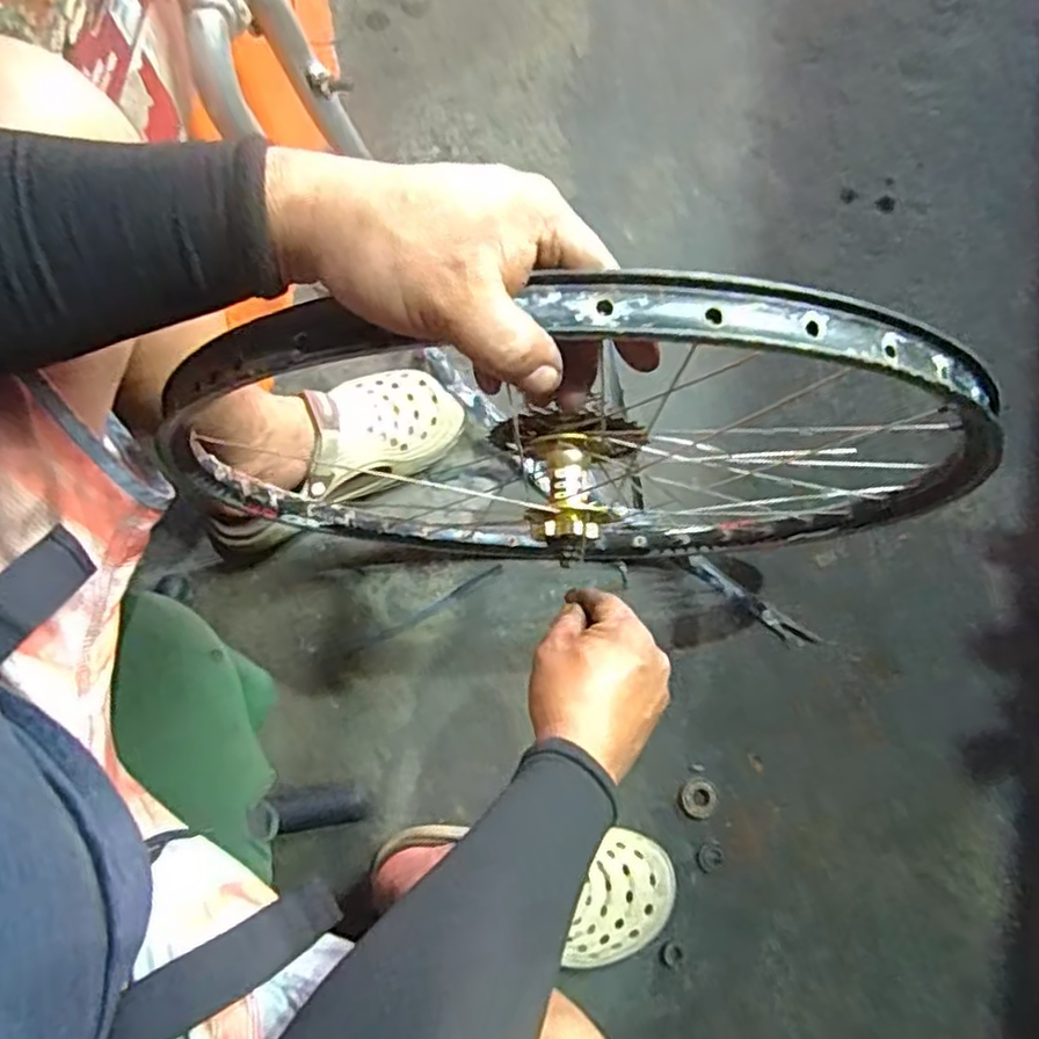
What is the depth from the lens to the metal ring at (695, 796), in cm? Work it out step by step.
Opposite edges: (698, 776), (698, 821)
Physical span parallel to the image plane ≈ 4.6 cm
Span in the image = 821 - 776 = 45 px
Focal length ≈ 800 px
Depth = focal length · physical span / span in the image = 800 · 4.6 / 45 = 81.8 cm
